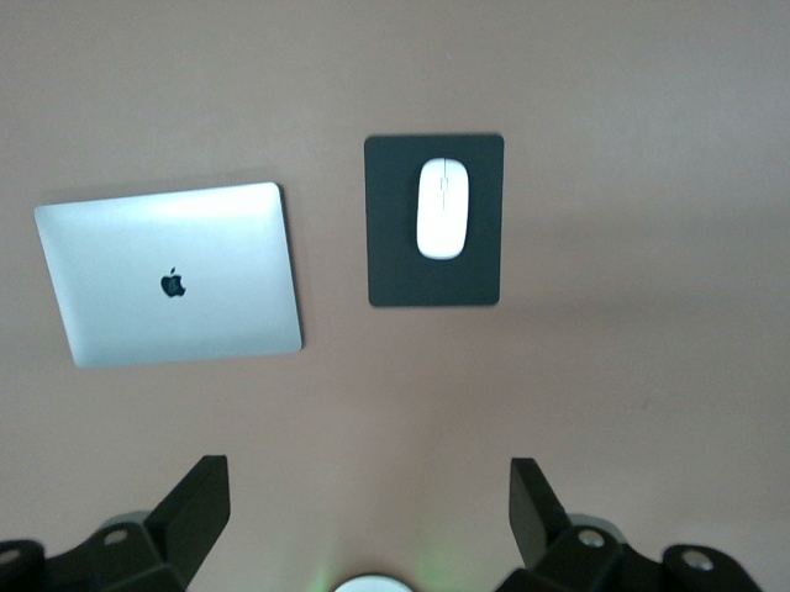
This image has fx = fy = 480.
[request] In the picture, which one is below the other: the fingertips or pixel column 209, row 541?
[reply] Pixel column 209, row 541 appears below the fingertips in the picture.
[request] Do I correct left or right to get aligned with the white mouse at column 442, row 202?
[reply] Pretty sure it's right.
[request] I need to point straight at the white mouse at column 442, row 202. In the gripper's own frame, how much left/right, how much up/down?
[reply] Move 0.060 metres to the right and 0.141 metres up.
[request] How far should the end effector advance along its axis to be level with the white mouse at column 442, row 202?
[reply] Approximately 0.402 metres.
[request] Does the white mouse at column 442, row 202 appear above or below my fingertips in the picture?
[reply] The white mouse at column 442, row 202 appears above the fingertips in the picture.
